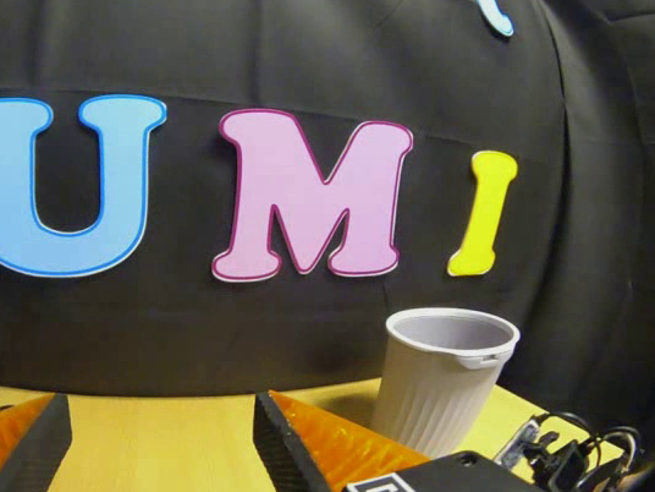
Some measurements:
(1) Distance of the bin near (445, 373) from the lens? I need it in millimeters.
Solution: 495 millimeters.
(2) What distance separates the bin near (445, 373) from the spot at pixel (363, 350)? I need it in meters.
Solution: Best guess: 0.287 meters.
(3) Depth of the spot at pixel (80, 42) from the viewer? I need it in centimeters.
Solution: The camera is 38.2 centimeters from the spot at pixel (80, 42).
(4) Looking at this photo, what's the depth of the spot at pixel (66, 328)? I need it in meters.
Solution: I'd say 0.482 meters.
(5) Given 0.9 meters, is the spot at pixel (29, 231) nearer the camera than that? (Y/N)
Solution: Y
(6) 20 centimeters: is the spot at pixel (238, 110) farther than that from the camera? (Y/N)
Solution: Y
